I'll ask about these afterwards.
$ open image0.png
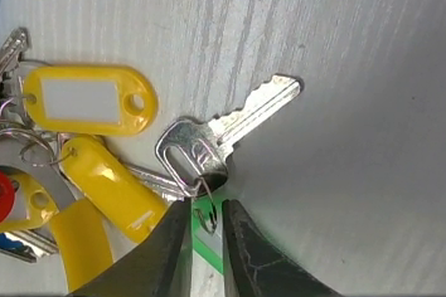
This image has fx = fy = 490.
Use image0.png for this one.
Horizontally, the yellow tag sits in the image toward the left.
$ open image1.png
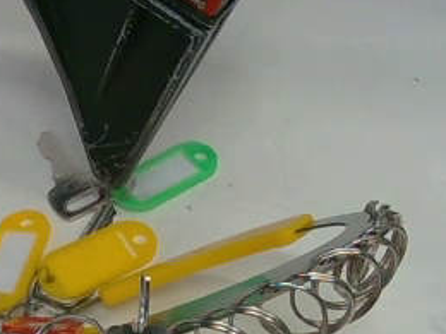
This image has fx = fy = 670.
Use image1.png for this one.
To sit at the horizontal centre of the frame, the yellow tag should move right.
